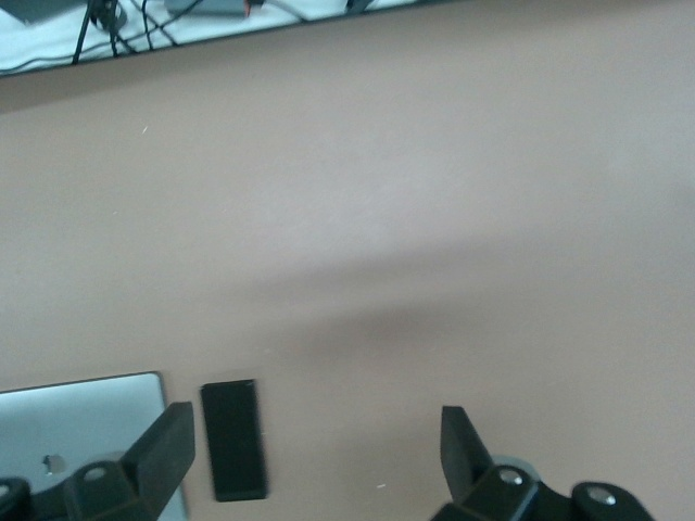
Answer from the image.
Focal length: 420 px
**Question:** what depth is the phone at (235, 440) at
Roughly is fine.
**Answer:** 55 centimetres

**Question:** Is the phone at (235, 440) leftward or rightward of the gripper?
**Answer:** Left

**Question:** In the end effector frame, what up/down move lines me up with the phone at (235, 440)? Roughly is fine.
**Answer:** 22 centimetres down

